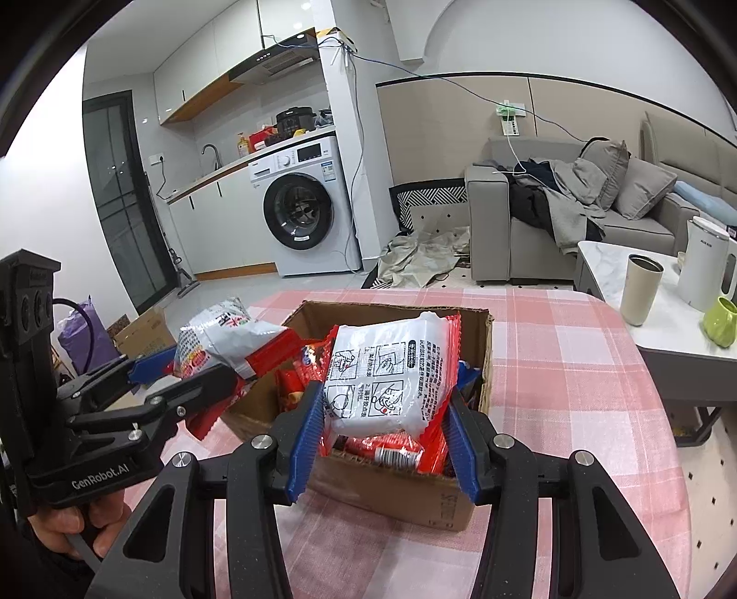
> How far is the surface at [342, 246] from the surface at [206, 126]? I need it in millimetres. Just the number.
2304
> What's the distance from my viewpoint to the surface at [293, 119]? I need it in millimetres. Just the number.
1712
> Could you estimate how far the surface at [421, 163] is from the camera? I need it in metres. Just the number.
1.992
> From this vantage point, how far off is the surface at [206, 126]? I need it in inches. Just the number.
82.8
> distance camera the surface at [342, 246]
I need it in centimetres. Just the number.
194.1
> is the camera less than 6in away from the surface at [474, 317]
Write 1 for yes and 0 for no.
0
